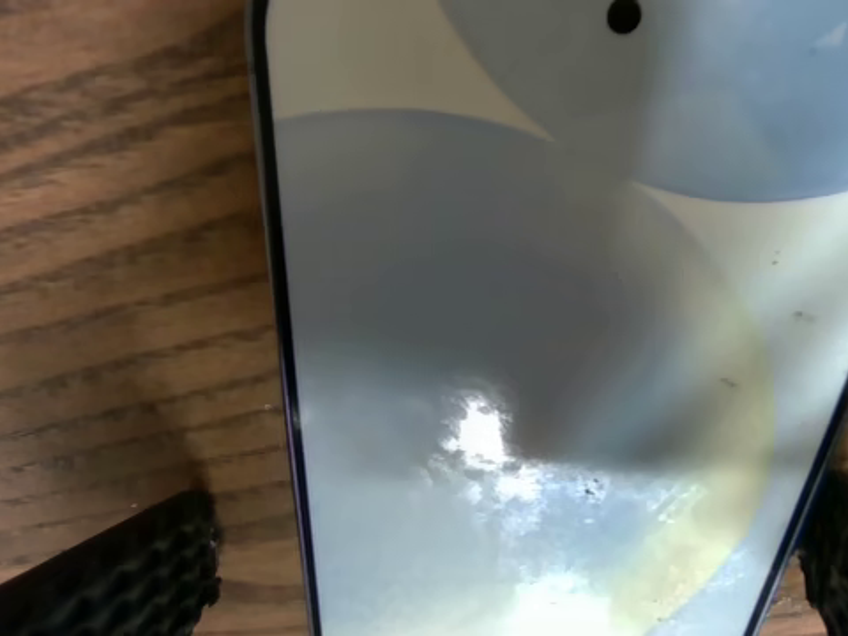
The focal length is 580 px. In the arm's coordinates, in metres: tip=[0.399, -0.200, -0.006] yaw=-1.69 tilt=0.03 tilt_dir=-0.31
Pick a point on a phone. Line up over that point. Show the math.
Phone: at (603, 188)
Where the gripper would land: (486, 522)
Error right in the image ~ 0.013 m
Error up in the image ~ 0.058 m
Image right, in the arm's axes = (cos(yaw), sin(yaw)) = (cos(-1.69), sin(-1.69)) = (-0.119, -0.993)
Image up, in the arm's axes = (-sin(yaw), cos(yaw)) = (0.993, -0.119)
Move = error right * image right + error up * image up = 0.013 * (-0.119, -0.993) + 0.058 * (0.993, -0.119) = (0.056, -0.020) m
Target = tip + move = (0.399, -0.200) + (0.056, -0.020) = (0.455, -0.220) m
Distance to move = sqrt(0.056**2 + (-0.020)**2) = 0.059 m
Lined up before moving (within 0.02 m)? 0.059 >= 0.02, so no
